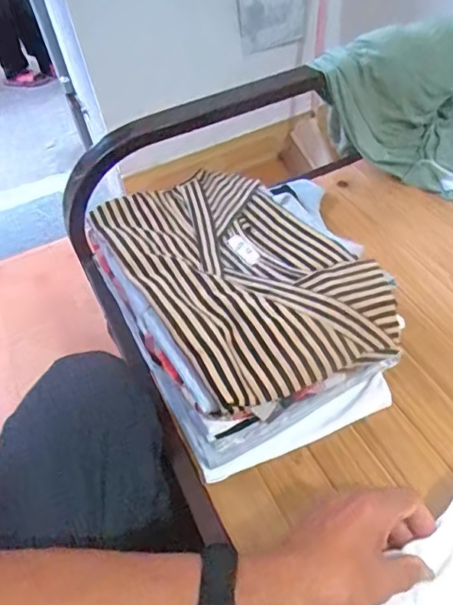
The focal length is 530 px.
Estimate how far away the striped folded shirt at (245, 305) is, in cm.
54.6
